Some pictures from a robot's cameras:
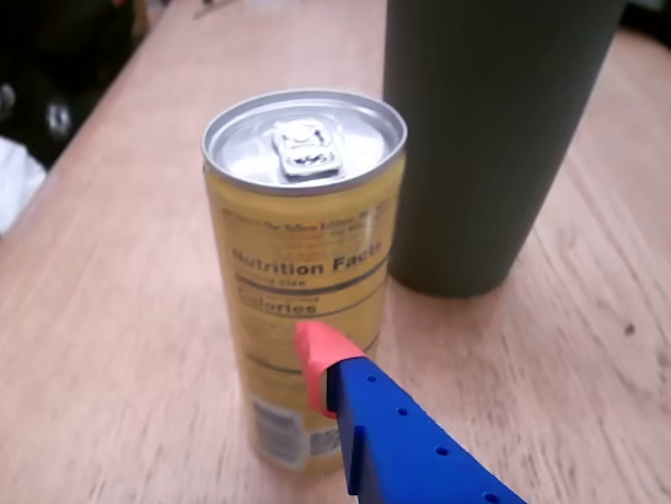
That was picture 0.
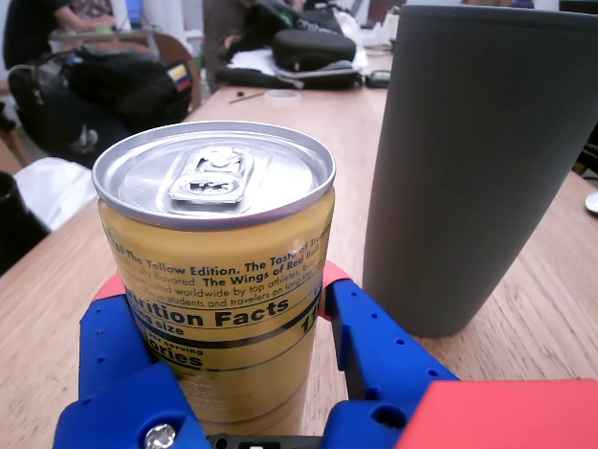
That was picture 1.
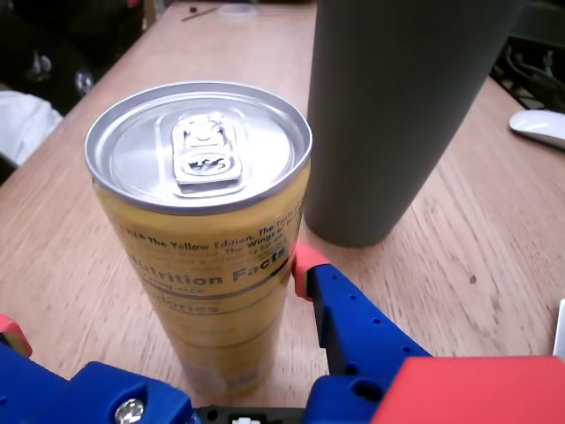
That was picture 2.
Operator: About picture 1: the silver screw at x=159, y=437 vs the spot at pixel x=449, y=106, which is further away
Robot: It's the spot at pixel x=449, y=106.
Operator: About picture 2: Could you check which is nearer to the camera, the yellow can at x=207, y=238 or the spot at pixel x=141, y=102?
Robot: the yellow can at x=207, y=238
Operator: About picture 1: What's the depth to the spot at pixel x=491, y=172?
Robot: Around 15.4 centimetres.
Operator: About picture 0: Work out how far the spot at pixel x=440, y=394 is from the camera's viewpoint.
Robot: Somewhere near 24.6 centimetres.
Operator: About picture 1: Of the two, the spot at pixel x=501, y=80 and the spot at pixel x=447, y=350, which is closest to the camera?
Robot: It looks like the spot at pixel x=501, y=80 is nearer.
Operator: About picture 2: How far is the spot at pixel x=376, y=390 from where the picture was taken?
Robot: 6.5 centimetres, roughly.
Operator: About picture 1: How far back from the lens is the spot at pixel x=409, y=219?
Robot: 18.5 centimetres, roughly.
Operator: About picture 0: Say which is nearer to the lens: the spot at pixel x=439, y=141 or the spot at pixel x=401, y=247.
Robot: The spot at pixel x=439, y=141 is nearer the lens.
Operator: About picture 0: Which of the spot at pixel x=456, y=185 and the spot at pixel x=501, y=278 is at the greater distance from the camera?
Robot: The spot at pixel x=501, y=278.
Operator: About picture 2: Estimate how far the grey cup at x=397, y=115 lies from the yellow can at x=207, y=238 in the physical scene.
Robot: That's roughly 13.7 centimetres.
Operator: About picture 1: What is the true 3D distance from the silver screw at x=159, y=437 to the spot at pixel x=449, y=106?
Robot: The distance is about 15.3 centimetres.
